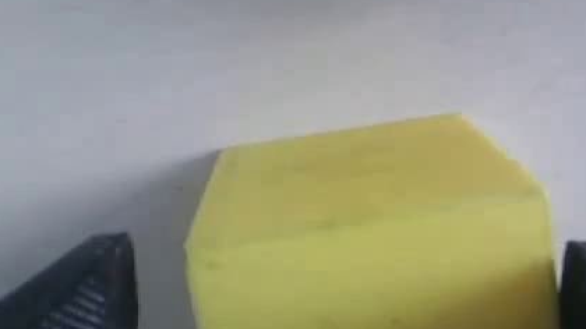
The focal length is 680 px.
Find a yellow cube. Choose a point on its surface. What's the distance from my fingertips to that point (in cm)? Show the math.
Where the fingertips would meet: at (357, 288), depth ≈ 12.0 cm
Yellow cube: at (373, 275), depth ≈ 10.9 cm
Forward = object depth - fingertip depth = 10.9 - 12.0 = -1.1 cm
Right of the fingertips ≈ 0.2 cm
Down from the fingertips ≈ -0.5 cm
Total distance = √(forward² + right² + down²) = √((-1.1)² + 0.2² + (-0.5)²) = 1.2 cm
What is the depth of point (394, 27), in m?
0.17
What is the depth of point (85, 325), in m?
0.10
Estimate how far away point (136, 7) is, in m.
0.16
